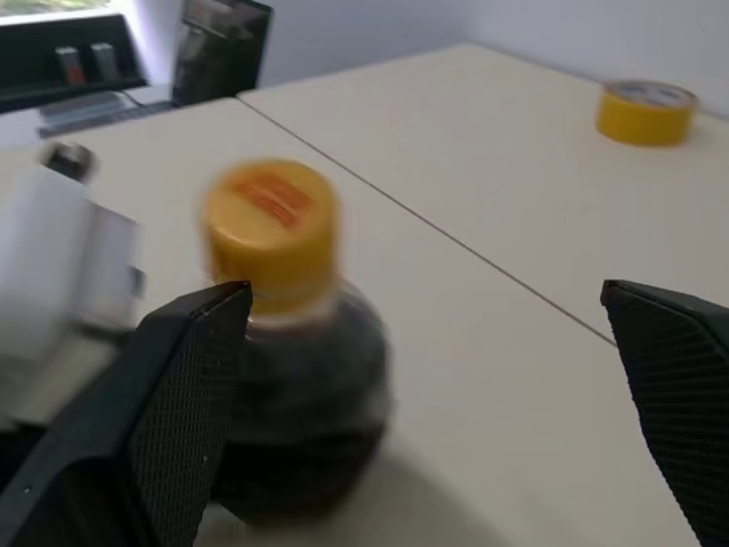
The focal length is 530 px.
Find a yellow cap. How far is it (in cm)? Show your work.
Pixel: (272, 210)
Edges: (206, 236), (337, 236)
Span in pixels = 337 − 206 = 131 px
Actual span ≈ 2.8 cm
Depth = focal length × actual span ÷ span in pixels = 530 × 2.8 ÷ 131 = 11.3 cm
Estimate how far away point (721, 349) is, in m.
0.070
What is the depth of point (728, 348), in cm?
6.9
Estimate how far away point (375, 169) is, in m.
0.462
